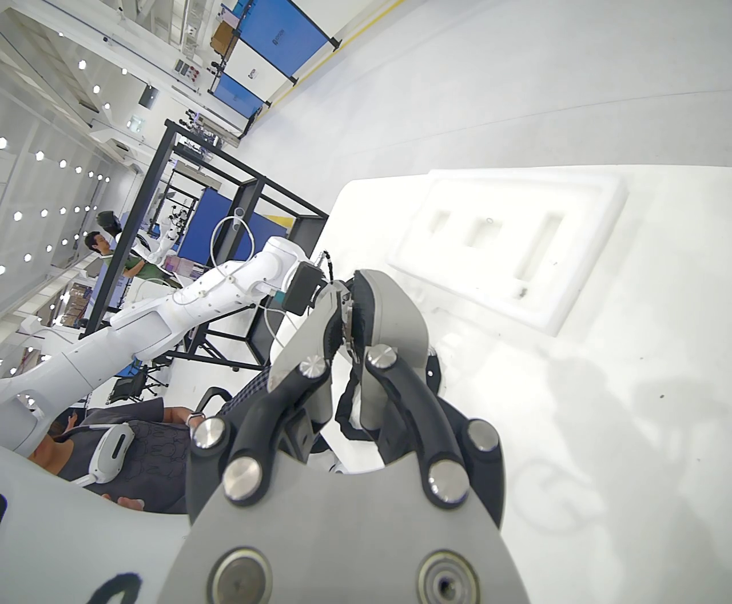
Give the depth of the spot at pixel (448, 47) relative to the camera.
Roughly 163.4 cm

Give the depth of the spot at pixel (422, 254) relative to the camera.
Roughly 48.5 cm

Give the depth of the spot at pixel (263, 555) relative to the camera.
Roughly 4.9 cm

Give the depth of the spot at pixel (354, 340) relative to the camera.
Roughly 11.6 cm

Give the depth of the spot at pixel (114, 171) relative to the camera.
Roughly 513.7 cm

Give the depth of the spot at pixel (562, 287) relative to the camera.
Roughly 30.9 cm

